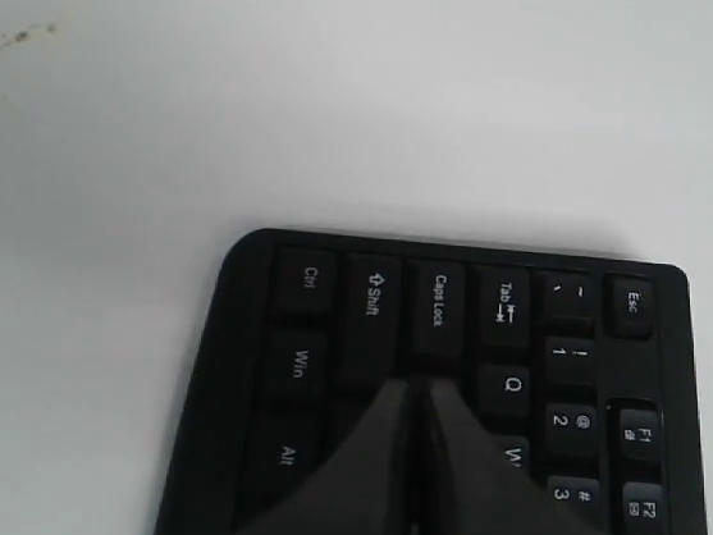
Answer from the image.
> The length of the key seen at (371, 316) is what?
About 38 mm
